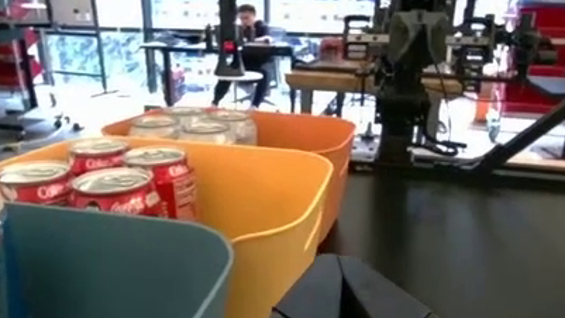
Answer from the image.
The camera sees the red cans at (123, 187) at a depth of 13.1in.
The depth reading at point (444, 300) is 15.2in.
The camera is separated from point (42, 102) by 175.9in.
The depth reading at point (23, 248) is 12.5in.
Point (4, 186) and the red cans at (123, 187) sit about 3.5in from each other.
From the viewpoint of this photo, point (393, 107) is 28.6in away.
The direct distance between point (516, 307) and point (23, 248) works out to 15.4in.
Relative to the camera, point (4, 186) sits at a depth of 13.3in.
